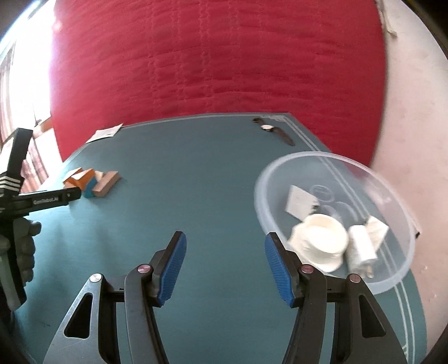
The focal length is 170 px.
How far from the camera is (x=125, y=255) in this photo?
16.1 centimetres

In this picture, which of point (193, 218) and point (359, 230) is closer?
point (359, 230)

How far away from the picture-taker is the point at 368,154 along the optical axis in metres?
0.609

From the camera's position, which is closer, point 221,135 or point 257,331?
point 257,331

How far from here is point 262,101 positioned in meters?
0.541

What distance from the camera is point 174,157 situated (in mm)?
329

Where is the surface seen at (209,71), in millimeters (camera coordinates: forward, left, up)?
(486, 53, 405)

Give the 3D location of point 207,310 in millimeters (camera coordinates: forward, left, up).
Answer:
(120, 14, -102)

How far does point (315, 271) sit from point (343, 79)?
719 millimetres

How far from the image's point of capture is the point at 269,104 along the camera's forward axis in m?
0.543

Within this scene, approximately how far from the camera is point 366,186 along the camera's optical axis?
0.213 m

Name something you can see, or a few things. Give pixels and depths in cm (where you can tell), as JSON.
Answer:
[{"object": "white plug", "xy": [361, 249], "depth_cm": 11.9}, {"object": "paper slip", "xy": [105, 135], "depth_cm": 51.0}, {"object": "wristwatch", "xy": [273, 130], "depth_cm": 40.4}, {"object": "red quilted cloth", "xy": [219, 56], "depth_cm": 45.0}, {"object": "clear plastic bowl", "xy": [390, 192]}]

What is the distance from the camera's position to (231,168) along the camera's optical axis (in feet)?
0.934

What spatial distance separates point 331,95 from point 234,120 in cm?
40.2

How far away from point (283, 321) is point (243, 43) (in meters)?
0.670

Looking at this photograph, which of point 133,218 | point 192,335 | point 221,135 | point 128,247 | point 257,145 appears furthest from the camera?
point 221,135

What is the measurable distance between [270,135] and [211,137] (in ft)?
0.468

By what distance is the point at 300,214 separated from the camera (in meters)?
0.184
